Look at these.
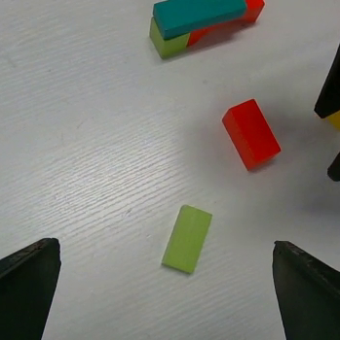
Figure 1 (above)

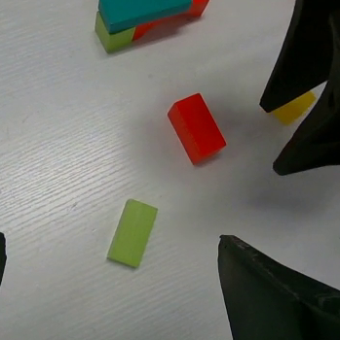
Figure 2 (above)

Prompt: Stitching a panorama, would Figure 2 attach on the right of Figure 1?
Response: Yes

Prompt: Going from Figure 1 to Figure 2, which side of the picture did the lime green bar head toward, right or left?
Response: Left

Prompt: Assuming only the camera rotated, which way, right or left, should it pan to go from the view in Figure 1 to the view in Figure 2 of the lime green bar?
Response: Right

